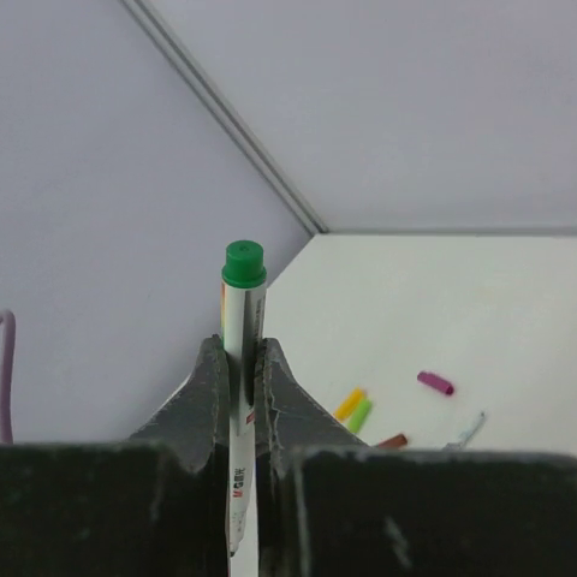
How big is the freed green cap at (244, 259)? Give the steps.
Actual span ≈ 1.1 cm
Edges: (244, 241), (244, 287)
Span in pixels = 287 − 241 = 46 px
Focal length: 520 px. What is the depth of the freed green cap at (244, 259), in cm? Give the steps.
Depth = focal length × actual span ÷ span in pixels = 520 × 1.1 ÷ 46 = 12.4 cm
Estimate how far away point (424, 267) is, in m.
0.669
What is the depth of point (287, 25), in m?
0.638
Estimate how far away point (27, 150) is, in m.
0.795
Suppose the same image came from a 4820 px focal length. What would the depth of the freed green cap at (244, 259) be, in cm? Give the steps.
Depth = focal length × actual span ÷ span in pixels = 4820 × 1.1 ÷ 46 = 115.3 cm
